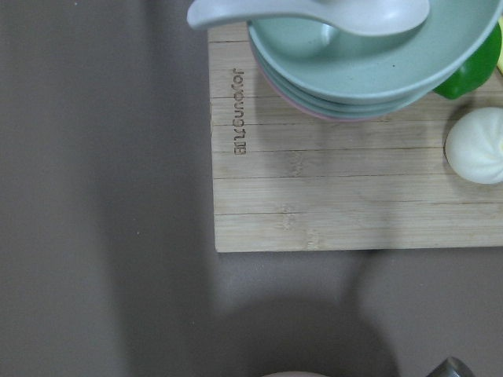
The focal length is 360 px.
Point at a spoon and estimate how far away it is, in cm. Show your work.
Position in the image: (362, 17)
Opposite edges: (187, 18), (425, 18)
Size in pixels = 425 - 187 = 238 px
True size ≈ 14.9 cm
Depth = focal length · true size / size in pixels = 360 · 14.9 / 238 = 22.5 cm
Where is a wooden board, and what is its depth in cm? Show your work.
Position in the image: (311, 184)
Opposite edges: (212, 138), (447, 134)
Size in pixels = √((447 - 212)² + (138 - 134)²) = 235 px
True size ≈ 19.9 cm
Depth = focal length · true size / size in pixels = 360 · 19.9 / 235 = 30.5 cm
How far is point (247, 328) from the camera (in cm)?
33.3
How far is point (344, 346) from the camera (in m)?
0.33
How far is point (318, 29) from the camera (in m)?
0.25
